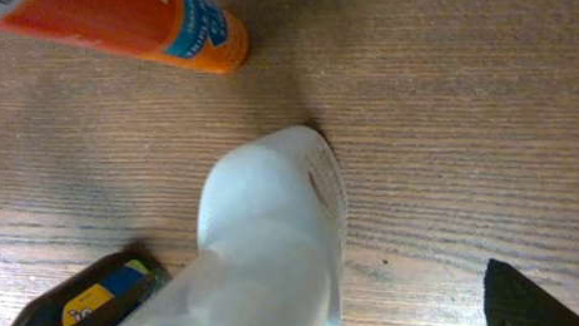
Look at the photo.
1. Depth estimate for the point at [23, 156], please. In cm, please. Round it.
About 21 cm.
2. Depth estimate for the point at [354, 183], please. In cm, please. Round it.
About 19 cm.
3. Depth estimate for the point at [77, 231], please. In cm, please. Round it.
About 21 cm.
4. Depth estimate for the point at [16, 237], please. In cm, please. Round it.
About 22 cm.
5. Depth estimate for the point at [479, 240], please. In cm, please. Round it.
About 18 cm.
6. Depth estimate for the point at [376, 74], please. In cm, please. Round it.
About 18 cm.
